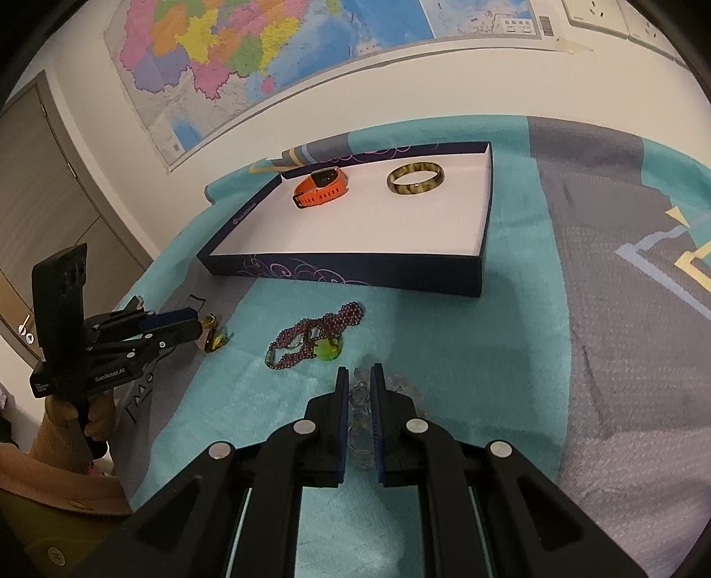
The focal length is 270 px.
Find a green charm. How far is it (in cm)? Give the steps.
Location: (327, 350)
Endpoints: (313, 349), (341, 349)
Size in pixels = 341 - 313 = 28 px
Actual size ~ 1.7 cm
Depth = focal length * actual size / size in pixels = 270 * 1.7 / 28 = 16.4 cm
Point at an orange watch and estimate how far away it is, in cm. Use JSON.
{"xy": [319, 191], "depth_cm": 28.5}
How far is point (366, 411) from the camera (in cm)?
12.8
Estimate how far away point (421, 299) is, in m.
0.165
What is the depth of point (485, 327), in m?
0.136
